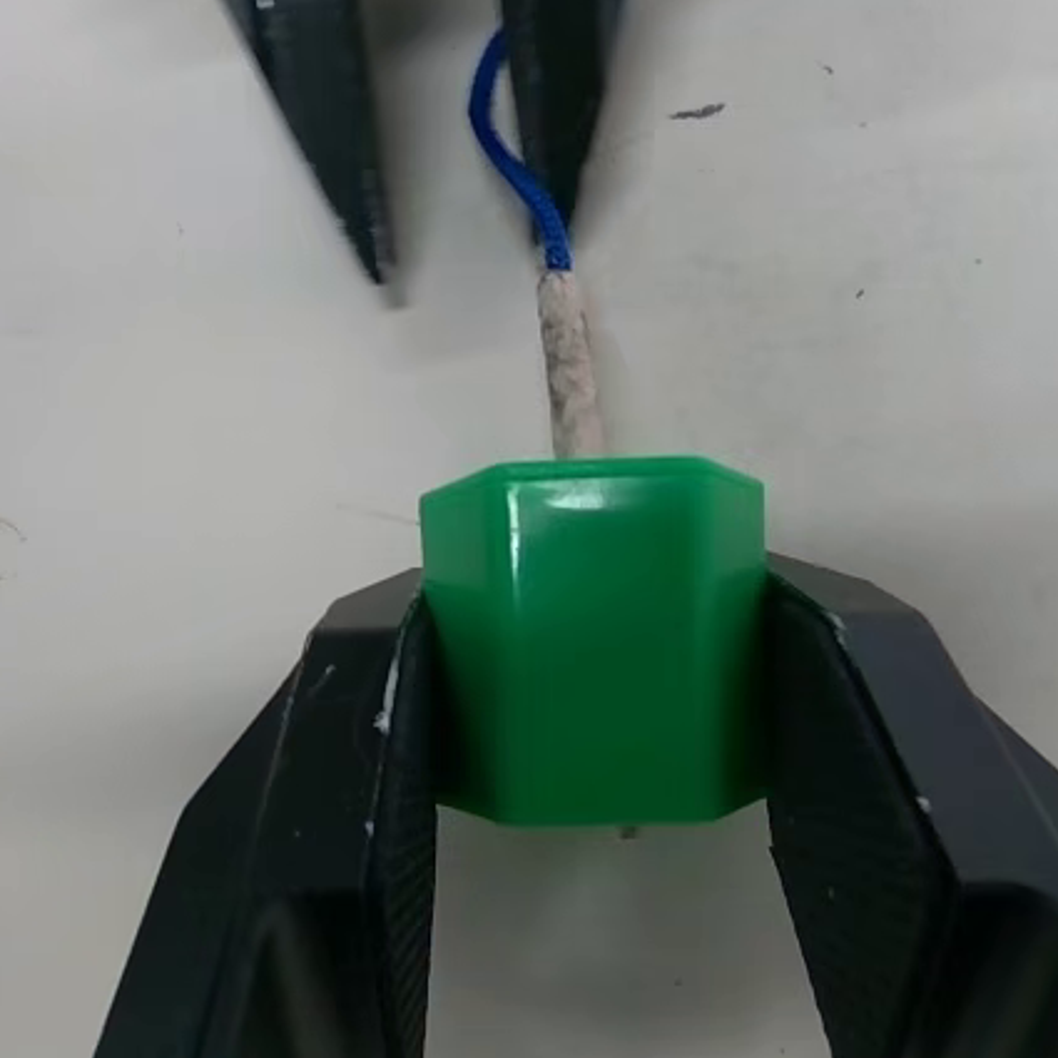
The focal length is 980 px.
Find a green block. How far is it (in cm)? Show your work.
Position in the image: (591, 588)
Endpoints: (590, 462), (601, 823)
Apparent span = sqrt((601 - 590)^2 + (823 - 462)^2) = 361 px
Physical span ≈ 2.9 cm
Depth = focal length * physical span / apparent span = 980 * 2.9 / 361 = 7.9 cm
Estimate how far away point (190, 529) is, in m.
0.110
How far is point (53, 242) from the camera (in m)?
0.119
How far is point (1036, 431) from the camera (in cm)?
10.4
